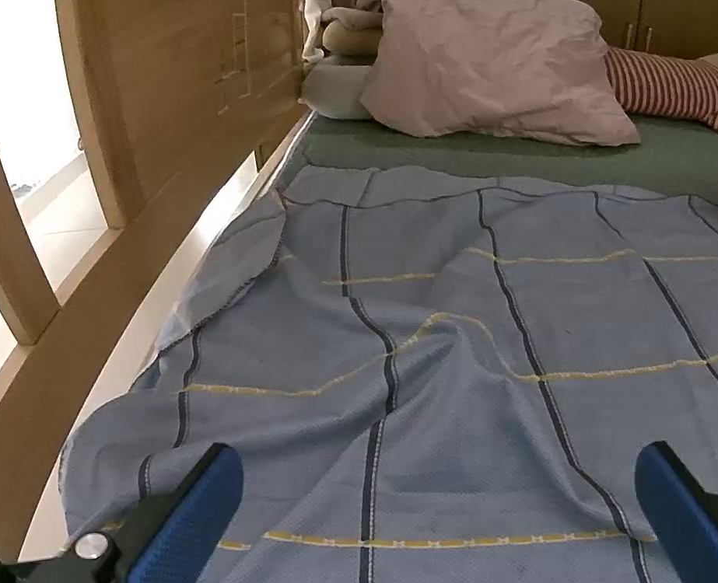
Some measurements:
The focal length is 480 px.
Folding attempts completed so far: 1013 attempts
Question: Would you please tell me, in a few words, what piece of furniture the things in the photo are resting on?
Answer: A bed

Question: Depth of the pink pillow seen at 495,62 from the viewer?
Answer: I'd estimate 0.718 meters.

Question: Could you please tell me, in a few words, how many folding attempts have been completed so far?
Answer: 1013 attempts

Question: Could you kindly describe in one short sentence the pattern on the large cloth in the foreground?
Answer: It has dark lines crossed by thin yellow lines, forming a large check.

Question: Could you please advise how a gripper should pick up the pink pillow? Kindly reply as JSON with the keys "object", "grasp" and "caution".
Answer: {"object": "pink pillow", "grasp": "pinch a soft corner or edge and lift slowly", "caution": "avoid dragging nearby items along with it"}

